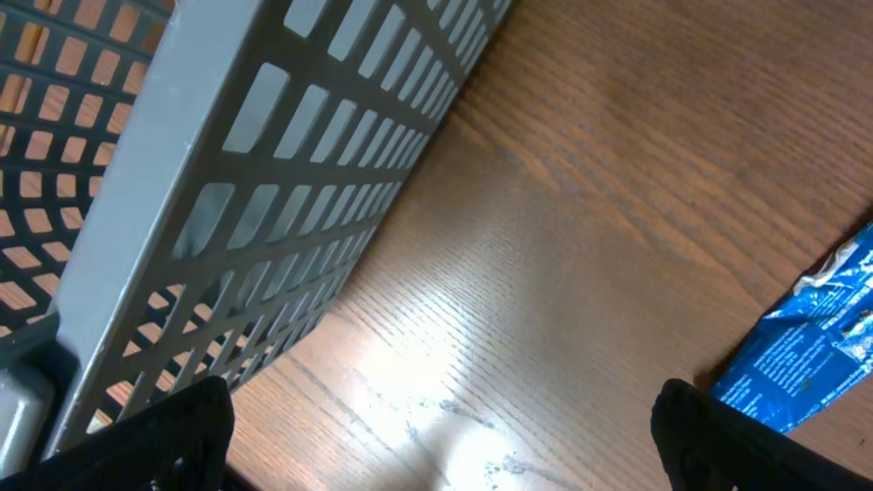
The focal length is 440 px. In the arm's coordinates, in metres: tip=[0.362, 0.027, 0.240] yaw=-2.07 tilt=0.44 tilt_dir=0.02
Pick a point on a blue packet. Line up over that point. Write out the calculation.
Blue packet: at (805, 359)
Going straight down, the gripper lands at: (513, 267)
Error right in the picture ≈ 0.184 m
Error up in the picture ≈ -0.047 m
Picture right, in the arm's axes = (cos(yaw), sin(yaw)) = (cos(-2.07), sin(-2.07)) = (-0.479, -0.878)
Picture up, in the arm's axes = (-sin(yaw), cos(yaw)) = (0.878, -0.479)
Move = error right × picture right + error up × picture up = 0.184 × (-0.479, -0.878) + (-0.047) × (0.878, -0.479) = (-0.129, -0.139) m
Target = tip + move = (0.362, 0.027) + (-0.129, -0.139) = (0.233, -0.112) m
Distance to move = √((-0.129)² + (-0.139)²) = 0.190 m
Lined up already (within 0.02 m)? 0.190 ≥ 0.02, so no
